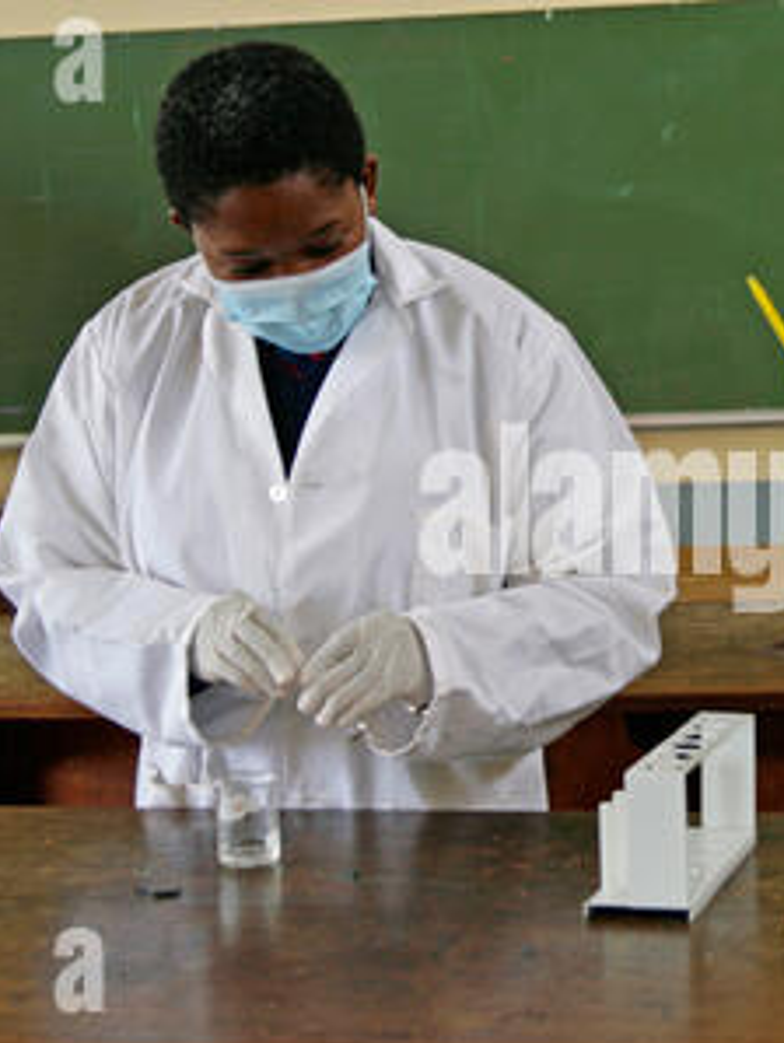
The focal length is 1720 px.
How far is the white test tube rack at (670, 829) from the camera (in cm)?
130.7
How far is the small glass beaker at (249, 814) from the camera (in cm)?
148.8
